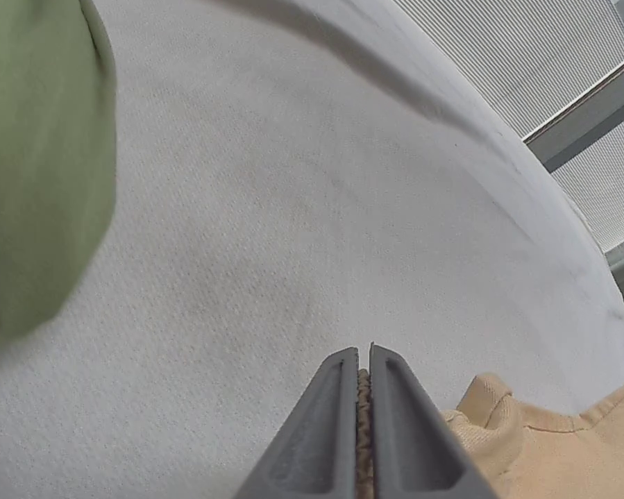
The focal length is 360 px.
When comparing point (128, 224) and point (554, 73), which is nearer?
point (128, 224)

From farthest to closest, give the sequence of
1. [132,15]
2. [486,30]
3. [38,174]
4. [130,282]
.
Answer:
1. [486,30]
2. [132,15]
3. [130,282]
4. [38,174]

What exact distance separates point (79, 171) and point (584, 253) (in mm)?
946

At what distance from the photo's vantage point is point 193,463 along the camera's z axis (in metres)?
0.089

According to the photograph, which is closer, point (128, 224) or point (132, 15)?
point (128, 224)

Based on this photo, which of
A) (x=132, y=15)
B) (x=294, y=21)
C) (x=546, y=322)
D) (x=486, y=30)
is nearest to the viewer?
(x=132, y=15)

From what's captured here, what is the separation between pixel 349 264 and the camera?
16.4 cm

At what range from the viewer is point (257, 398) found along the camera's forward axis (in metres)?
0.109

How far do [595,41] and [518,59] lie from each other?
296mm

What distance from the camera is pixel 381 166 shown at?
8.93 inches

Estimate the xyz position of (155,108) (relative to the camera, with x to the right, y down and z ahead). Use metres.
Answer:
(-0.063, -0.052, 0.128)

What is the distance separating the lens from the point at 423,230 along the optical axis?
0.736 ft

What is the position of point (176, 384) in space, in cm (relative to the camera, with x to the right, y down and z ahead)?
(-3.7, 3.8, 9.6)

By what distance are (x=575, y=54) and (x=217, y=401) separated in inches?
52.98

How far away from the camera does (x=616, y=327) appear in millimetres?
567

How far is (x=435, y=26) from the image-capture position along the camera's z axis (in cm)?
88.0

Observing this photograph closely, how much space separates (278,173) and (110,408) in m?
0.113

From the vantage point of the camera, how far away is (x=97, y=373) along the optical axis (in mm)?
85

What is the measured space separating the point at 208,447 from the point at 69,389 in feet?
0.125

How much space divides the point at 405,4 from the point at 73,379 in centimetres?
109.8

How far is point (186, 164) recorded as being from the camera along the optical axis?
0.424ft

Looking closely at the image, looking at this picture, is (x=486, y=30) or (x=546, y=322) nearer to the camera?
(x=546, y=322)

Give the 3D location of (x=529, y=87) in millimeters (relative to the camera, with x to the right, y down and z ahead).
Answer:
(736, -523, 987)
